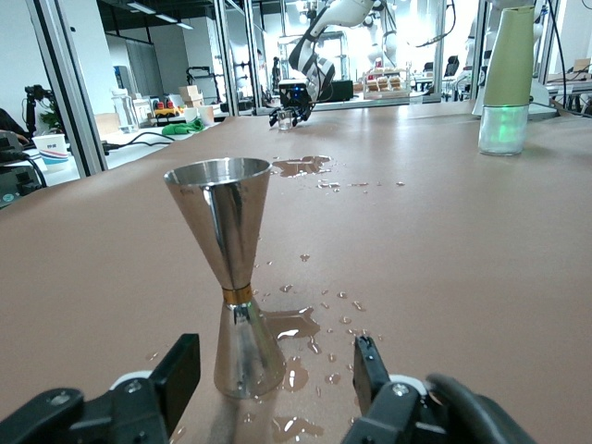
Q: Please say distance from gripper finger tip until the jigger located at x=218, y=193. In mm, please. Leave out the unit.
A: 81
